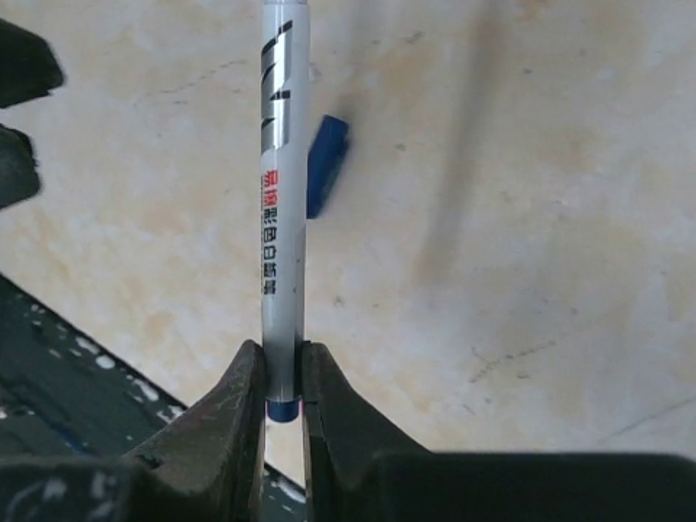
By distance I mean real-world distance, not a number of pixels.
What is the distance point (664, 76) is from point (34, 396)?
1.130 feet

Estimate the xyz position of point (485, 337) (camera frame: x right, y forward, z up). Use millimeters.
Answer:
(48, 203, -27)

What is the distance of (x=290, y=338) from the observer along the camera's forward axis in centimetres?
13.6

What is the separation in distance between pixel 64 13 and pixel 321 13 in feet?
0.502

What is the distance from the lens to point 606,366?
0.612 ft

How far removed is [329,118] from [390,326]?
0.082 m

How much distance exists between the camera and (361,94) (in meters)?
0.215

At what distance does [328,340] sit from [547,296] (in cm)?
8.6

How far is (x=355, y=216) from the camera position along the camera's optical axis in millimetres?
221

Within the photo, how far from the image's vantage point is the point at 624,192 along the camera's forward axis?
0.180 meters

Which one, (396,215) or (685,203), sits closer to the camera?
(685,203)

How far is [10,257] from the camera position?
326mm

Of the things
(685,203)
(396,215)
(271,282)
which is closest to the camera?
(271,282)

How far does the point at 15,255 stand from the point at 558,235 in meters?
0.298

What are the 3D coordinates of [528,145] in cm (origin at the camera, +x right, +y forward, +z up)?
(5.8, 19.1, 3.7)

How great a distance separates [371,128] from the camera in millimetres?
215

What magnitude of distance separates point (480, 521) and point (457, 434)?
0.188m

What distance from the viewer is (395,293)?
217 millimetres

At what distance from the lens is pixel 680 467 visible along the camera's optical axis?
36mm

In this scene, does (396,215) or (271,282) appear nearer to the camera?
(271,282)

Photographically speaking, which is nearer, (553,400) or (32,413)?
(553,400)

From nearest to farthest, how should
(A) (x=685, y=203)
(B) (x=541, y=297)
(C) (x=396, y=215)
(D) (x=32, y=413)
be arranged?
(A) (x=685, y=203), (B) (x=541, y=297), (C) (x=396, y=215), (D) (x=32, y=413)

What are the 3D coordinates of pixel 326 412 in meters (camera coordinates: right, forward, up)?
(-0.004, 0.097, -0.026)
